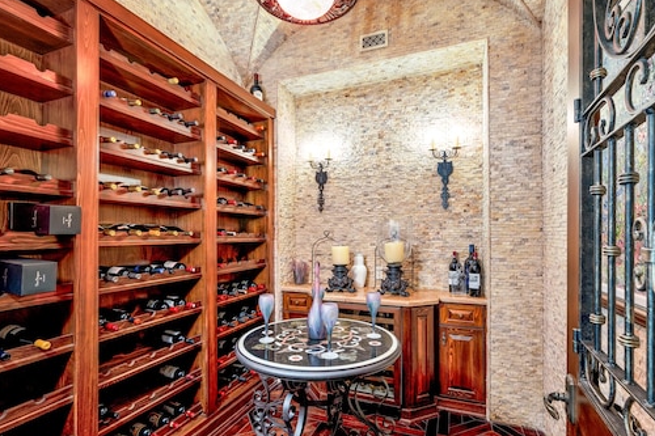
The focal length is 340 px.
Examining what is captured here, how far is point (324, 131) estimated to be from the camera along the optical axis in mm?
4265

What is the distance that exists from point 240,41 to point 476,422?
4.44 meters

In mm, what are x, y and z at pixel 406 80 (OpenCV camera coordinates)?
(900, -1558, 3956)

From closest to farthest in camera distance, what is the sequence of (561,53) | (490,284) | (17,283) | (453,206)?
(17,283)
(561,53)
(490,284)
(453,206)

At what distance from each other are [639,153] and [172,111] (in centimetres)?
312

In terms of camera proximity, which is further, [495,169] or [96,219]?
[495,169]

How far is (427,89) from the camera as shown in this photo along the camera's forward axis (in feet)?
12.7

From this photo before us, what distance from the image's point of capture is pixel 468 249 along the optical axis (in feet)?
11.7

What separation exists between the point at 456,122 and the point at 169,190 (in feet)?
9.69

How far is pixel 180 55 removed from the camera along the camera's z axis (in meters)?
2.62

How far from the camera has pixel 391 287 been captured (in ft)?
11.1

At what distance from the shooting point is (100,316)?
7.34 feet

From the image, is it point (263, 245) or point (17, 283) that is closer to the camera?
point (17, 283)

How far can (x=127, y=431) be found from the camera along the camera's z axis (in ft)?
7.53

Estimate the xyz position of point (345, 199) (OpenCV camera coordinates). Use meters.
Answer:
(0.21, -0.21, 4.08)

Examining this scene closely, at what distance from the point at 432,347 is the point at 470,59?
2.91m

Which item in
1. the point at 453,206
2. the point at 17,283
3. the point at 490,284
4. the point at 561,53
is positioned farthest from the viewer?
the point at 453,206

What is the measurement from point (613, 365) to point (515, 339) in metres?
2.39

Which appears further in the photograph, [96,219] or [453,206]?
[453,206]

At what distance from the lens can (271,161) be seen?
3911mm

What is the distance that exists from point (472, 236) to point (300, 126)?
2.45 meters

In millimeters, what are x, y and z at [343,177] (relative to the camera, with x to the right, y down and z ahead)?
(193, -480, 4121)

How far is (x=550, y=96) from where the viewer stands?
270 cm
